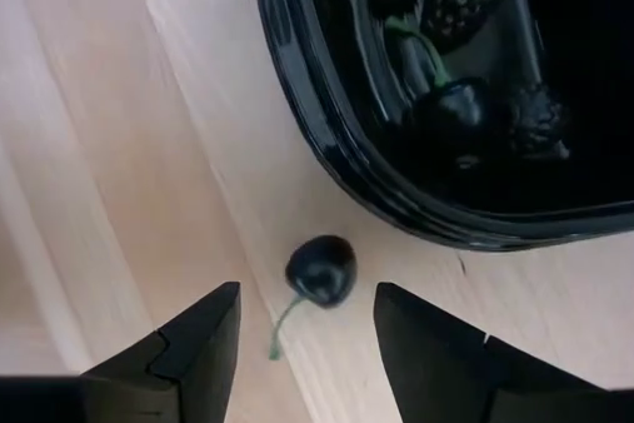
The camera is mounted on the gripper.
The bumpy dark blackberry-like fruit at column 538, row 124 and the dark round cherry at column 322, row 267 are 8.4cm apart.
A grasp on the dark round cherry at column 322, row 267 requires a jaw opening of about 2.5cm.
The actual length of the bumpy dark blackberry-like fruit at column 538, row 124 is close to 2.4cm.
